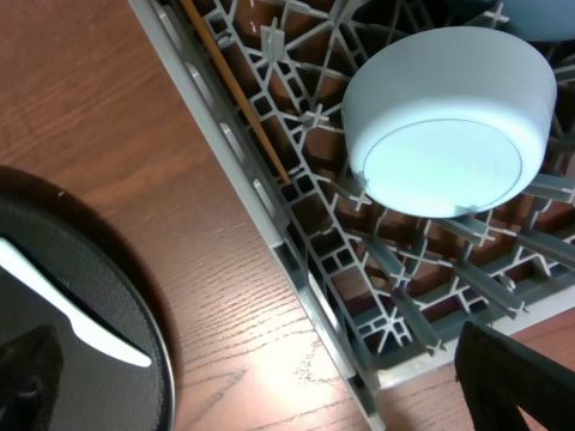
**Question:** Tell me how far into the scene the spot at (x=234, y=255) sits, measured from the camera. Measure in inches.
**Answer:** Its depth is about 13 in.

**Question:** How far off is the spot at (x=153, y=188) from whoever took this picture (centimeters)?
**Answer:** 32 cm from the camera.

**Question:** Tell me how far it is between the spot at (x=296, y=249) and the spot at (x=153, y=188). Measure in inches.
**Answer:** About 6 in apart.

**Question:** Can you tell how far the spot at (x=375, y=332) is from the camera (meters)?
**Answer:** That's 0.33 m.

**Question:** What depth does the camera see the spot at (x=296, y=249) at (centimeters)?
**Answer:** Approximately 25 cm.

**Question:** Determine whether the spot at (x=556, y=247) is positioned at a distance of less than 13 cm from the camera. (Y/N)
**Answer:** N

